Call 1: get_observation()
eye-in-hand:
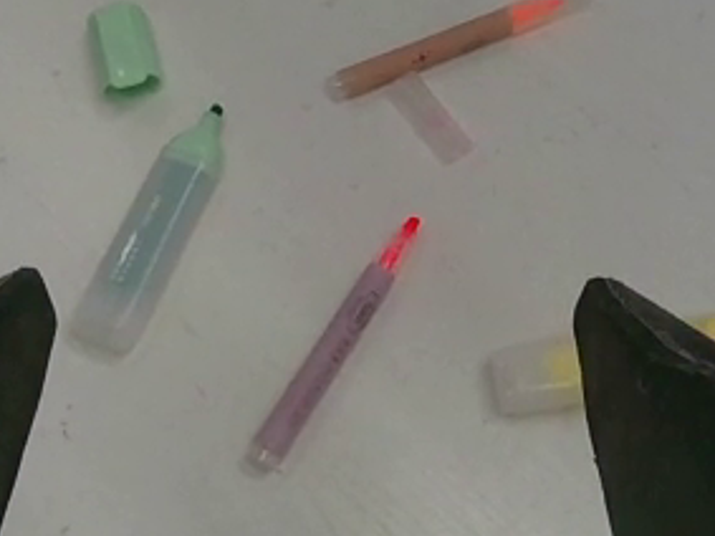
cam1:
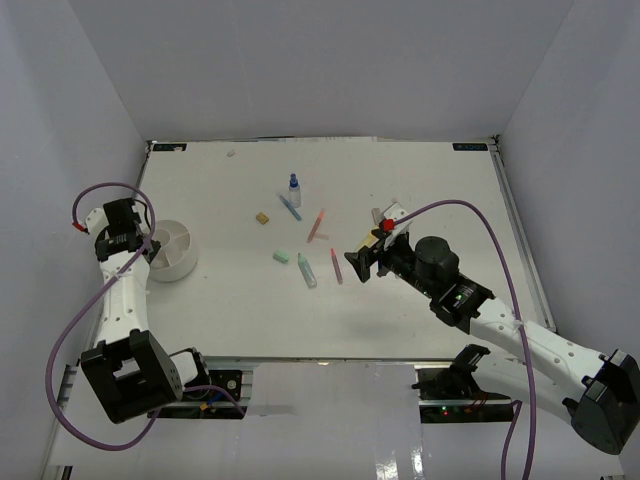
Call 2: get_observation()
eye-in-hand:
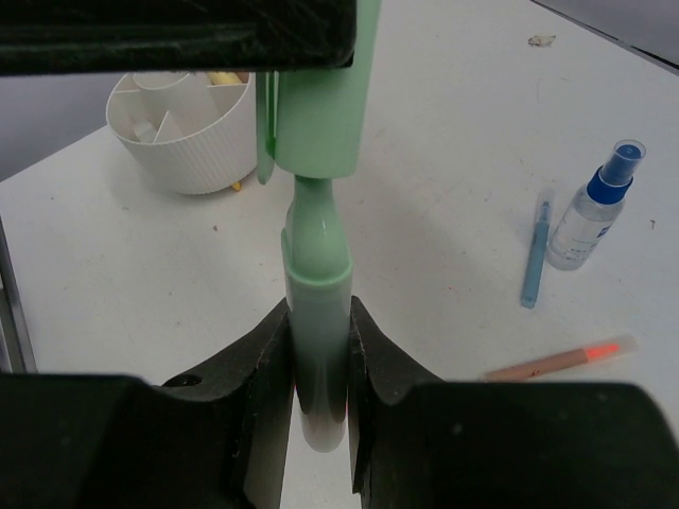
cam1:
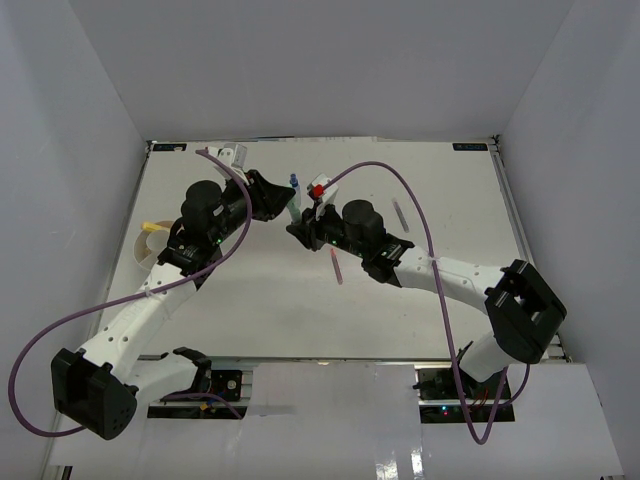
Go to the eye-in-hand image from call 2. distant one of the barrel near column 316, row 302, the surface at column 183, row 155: the surface at column 183, row 155
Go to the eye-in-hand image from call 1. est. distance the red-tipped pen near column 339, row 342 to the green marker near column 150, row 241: 7.8 centimetres
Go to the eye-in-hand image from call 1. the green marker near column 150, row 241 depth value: 35.8 centimetres
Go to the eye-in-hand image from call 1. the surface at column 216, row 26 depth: 41.0 centimetres
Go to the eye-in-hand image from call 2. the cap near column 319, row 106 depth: 6.5 centimetres
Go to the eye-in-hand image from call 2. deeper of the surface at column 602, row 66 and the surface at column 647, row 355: the surface at column 602, row 66
